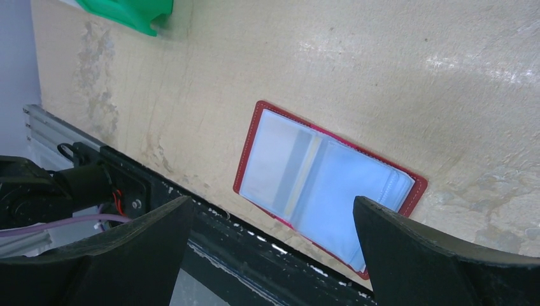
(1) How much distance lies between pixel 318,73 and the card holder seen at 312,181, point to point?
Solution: 9.2 cm
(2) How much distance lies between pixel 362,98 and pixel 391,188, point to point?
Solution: 7.1 cm
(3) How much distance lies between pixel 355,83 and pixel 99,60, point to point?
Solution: 36.9 cm
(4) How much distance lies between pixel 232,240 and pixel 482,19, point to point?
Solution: 29.5 cm
